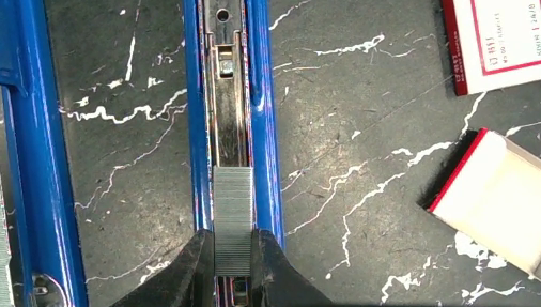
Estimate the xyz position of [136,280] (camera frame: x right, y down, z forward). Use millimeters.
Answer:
(-56, 53, 189)

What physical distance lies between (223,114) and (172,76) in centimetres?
4.3

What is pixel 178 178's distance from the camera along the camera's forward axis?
7.40 inches

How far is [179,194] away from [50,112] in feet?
0.195

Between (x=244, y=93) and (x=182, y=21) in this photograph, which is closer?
(x=244, y=93)

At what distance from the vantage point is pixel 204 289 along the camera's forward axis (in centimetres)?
10.6

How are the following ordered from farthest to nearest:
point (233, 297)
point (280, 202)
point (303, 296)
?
point (280, 202) > point (233, 297) > point (303, 296)

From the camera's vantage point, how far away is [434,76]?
0.188 m

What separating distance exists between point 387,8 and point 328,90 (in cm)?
3.9

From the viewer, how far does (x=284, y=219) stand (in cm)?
18.9

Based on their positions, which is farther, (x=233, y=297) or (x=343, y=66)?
(x=343, y=66)

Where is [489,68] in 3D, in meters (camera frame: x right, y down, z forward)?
(0.082, -0.031, 0.177)

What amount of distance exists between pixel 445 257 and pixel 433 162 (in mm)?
40

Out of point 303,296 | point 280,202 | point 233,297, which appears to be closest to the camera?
point 303,296

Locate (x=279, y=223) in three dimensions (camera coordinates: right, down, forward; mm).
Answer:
(3, 28, 182)

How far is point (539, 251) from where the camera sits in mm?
189

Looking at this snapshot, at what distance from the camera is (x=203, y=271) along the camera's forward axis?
0.109 metres

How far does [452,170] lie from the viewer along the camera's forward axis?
0.189 meters

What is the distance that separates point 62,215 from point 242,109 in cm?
8.7

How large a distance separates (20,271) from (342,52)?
146mm

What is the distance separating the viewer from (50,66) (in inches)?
7.25

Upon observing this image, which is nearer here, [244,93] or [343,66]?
[244,93]

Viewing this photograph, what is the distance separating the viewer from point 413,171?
189 mm
